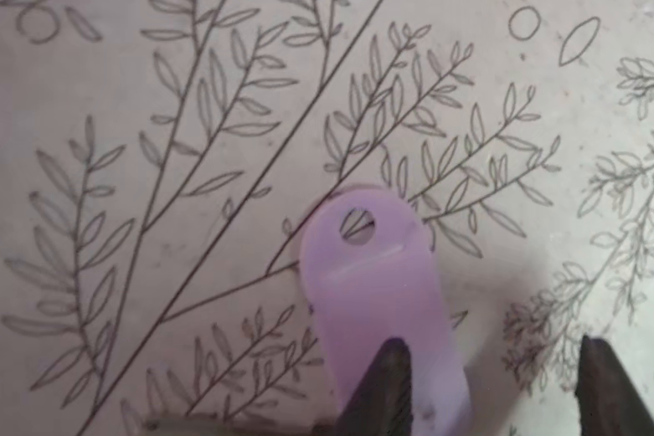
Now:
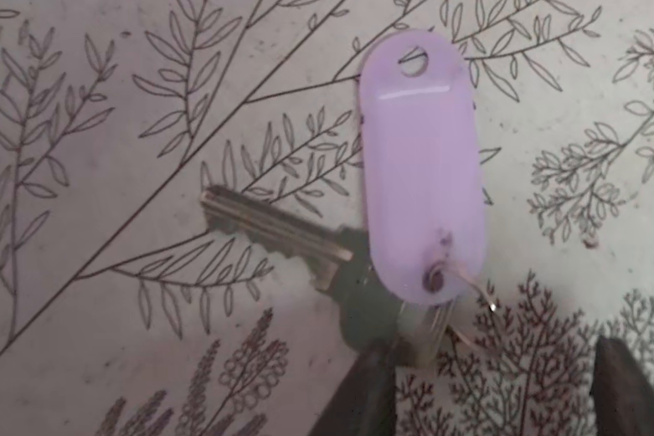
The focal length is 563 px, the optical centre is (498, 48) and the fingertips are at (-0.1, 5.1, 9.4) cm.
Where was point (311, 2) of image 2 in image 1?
[221, 186]
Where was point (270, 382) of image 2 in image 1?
out of view
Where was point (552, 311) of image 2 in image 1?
out of view
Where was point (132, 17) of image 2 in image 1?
out of view
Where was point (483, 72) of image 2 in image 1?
[440, 232]
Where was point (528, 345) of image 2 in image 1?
out of view
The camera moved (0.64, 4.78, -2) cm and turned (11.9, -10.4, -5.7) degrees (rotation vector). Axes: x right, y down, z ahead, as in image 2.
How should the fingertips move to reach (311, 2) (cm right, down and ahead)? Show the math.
Match in image 1: (221, 186)
Lens distortion: small
Without the rotation = (221, 186) rotated by (-11.9, 10.4, 5.7) degrees = (307, 279)
Disparity in y = 279 − 2 = 277 px
Pixels from centre = 279 − 48 = 231 px
Depth = (focal length × move down − pixels from centre × move ahead) / disparity = (563 × 4.78 − 231 × (-2)) / 277 = (2691.14 − (-462)) / 277 = 3153.14 / 277 = 11.4 cm
Right of the camera = (x − centre x) × depth / focal length = (311 − 498) × 11.4 / 563 = -3.8 cm
Down from the camera = (y − centre y) × depth / focal length = (2 − 48) × 11.4 / 563 = -0.9 cm
Offset = (right, down, depth) − fingertips = (-3.8, -0.9, 11.4) − (-0.1, 5.1, 9.4) = (-3.7, -6.0, 2.0) cm
Between the fingers? no
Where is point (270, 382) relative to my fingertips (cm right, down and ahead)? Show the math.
Match in image 1: out of view, so can't triangulate
Depth ≈ 10.4 cm
Right of the camera ≈ -4.2 cm
Down from the camera ≈ 5.8 cm
Offset = (right, down, depth) − fingertips = (-4.2, 5.8, 10.4) − (-0.1, 5.1, 9.4) = (-4.1, 0.7, 1.0) cm
Between the fingers? maybe
